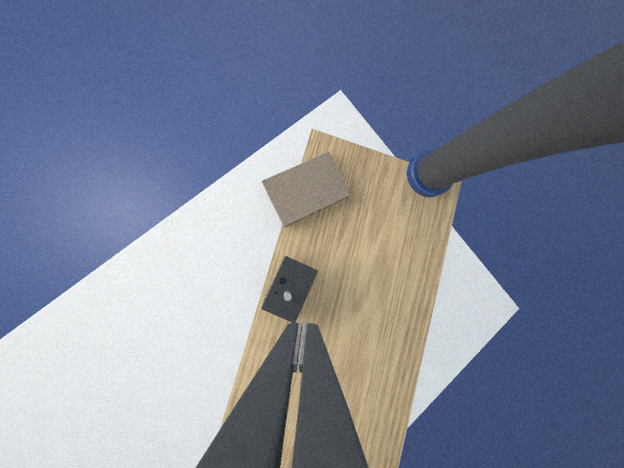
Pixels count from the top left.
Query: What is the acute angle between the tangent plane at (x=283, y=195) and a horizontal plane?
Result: Around 0°
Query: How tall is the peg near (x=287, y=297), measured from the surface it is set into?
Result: Around 23 millimetres
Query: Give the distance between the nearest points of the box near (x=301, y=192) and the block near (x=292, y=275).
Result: Around 50 millimetres
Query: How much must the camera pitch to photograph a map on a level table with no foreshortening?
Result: Around 9°
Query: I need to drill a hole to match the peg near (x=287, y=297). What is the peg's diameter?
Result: Around 11 millimetres
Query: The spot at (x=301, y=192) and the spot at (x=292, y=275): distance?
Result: Around 150 millimetres
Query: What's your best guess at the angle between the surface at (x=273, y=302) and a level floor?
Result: Around 0°
